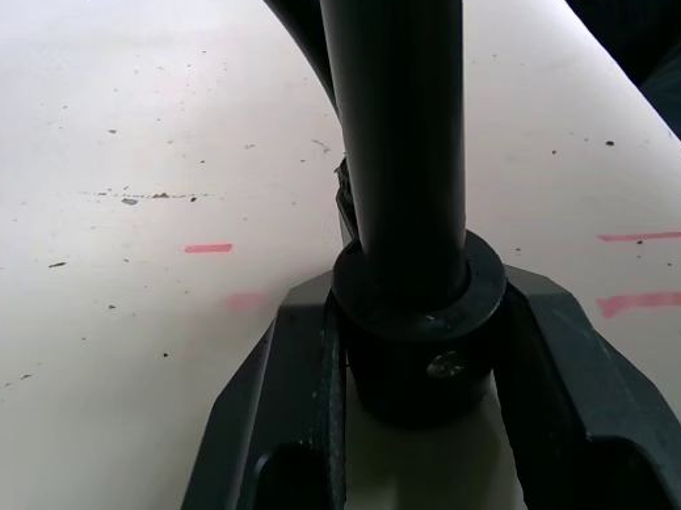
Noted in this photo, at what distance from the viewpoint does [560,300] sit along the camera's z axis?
0.073 metres

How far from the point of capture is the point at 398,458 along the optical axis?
0.090 meters

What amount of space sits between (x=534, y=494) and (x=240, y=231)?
0.086 m

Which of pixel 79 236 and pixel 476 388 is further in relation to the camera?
pixel 79 236

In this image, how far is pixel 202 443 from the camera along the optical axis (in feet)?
0.209

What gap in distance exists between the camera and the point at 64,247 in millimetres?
129

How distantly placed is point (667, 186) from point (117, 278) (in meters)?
0.140

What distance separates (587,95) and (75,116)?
0.555 feet

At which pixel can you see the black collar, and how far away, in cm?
(420, 352), 7.3 cm

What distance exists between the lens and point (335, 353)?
71 mm

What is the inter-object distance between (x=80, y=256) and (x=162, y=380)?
4.5cm

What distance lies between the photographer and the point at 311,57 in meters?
0.075

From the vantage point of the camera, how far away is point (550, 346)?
0.065 m

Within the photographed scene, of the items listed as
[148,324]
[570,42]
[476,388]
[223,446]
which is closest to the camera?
[223,446]

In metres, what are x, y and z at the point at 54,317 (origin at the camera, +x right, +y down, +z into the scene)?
(-0.061, 0.013, 0.113)

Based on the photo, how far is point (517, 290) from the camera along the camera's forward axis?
77 mm

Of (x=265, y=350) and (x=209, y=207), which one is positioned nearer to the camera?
(x=265, y=350)

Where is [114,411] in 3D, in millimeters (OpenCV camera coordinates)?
(-41, 29, 97)
